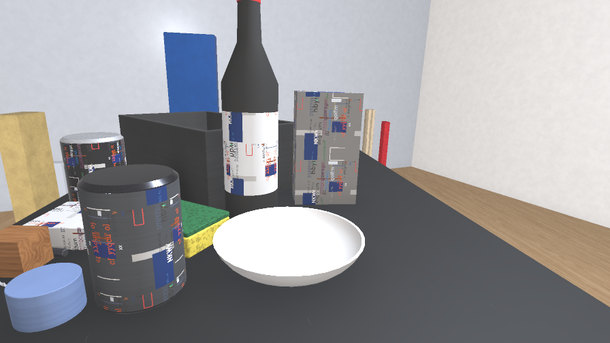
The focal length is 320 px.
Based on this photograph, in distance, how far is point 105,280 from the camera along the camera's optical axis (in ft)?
0.82

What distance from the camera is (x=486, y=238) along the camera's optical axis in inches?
16.34

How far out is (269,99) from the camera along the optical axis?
41.0 centimetres

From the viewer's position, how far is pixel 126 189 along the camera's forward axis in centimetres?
23.3

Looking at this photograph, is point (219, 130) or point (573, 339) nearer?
point (573, 339)

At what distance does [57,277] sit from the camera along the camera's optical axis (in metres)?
0.26

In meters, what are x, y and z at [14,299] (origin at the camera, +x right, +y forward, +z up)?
(-0.211, 0.231, -0.093)

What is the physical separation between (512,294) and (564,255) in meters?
2.62

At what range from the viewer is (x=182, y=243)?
0.28 meters

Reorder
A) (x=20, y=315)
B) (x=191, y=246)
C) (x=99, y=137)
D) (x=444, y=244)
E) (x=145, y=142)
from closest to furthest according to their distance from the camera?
(x=20, y=315) → (x=191, y=246) → (x=444, y=244) → (x=99, y=137) → (x=145, y=142)

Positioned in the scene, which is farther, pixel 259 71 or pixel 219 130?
pixel 219 130

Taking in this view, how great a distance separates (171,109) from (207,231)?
1815mm

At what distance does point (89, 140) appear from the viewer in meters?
0.41

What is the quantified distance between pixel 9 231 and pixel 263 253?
0.826 ft

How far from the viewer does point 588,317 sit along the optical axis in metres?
0.27

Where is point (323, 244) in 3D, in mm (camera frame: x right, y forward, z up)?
(21, 371, -85)

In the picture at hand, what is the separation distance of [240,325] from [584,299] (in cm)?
31.5
